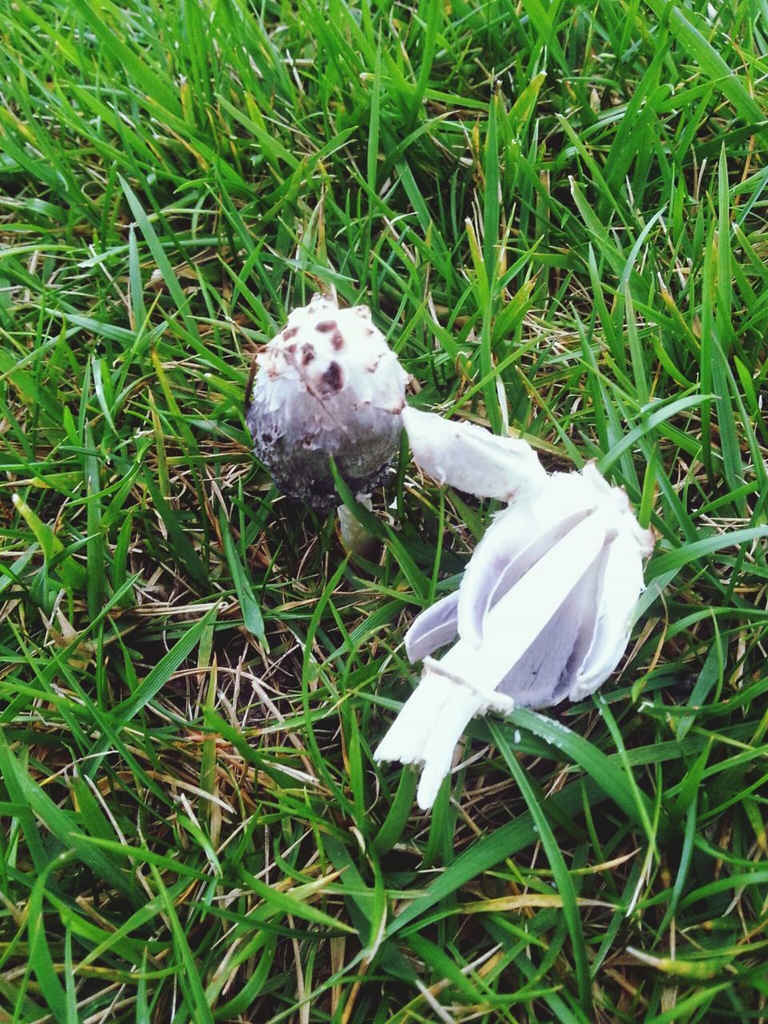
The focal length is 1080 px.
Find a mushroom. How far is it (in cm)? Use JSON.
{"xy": [515, 596], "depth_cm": 24.9}
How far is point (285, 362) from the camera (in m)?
0.250
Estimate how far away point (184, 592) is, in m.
0.312
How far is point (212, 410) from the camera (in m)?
0.331
